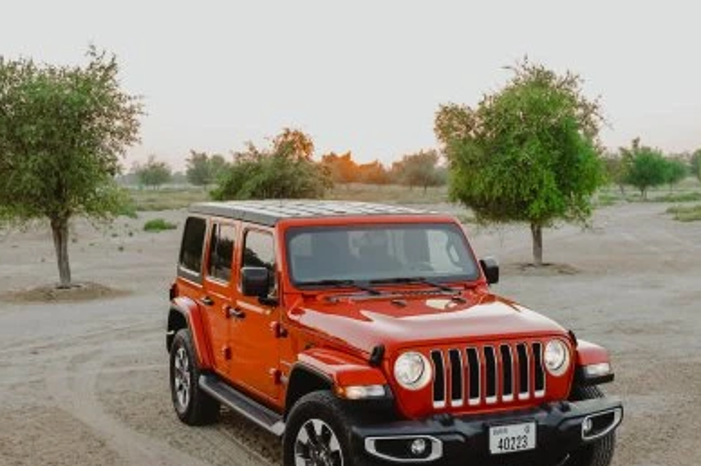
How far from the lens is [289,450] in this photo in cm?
634

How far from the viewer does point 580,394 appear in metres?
6.36

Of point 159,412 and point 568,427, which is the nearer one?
point 568,427

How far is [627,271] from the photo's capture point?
1006 inches

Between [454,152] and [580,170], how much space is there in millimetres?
3847

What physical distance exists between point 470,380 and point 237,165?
31303 mm

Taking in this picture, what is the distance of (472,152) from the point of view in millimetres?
26952

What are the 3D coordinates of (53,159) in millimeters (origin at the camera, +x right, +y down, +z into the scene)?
(-6706, -1645, 20818)

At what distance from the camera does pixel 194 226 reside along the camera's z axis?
9.08 meters

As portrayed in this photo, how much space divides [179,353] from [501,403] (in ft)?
13.6

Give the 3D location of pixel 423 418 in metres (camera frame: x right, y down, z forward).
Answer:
(0.47, 1.20, 5.79)

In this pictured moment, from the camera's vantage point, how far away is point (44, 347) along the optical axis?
46.1 feet

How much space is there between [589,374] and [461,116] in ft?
71.8

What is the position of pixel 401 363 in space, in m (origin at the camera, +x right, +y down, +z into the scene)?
(0.33, 0.84, 5.76)

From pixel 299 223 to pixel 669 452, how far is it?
3862mm

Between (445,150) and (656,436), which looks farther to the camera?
(445,150)

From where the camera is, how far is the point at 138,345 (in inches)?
551

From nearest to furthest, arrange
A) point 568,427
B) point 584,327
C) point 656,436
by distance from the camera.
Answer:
point 568,427 < point 656,436 < point 584,327

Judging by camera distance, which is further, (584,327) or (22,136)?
(22,136)

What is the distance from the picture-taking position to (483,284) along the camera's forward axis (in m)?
7.36

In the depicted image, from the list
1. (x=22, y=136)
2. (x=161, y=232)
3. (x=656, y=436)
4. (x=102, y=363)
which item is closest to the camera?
(x=656, y=436)

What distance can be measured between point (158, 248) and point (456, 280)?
32.6 metres

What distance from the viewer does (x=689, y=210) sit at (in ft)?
221
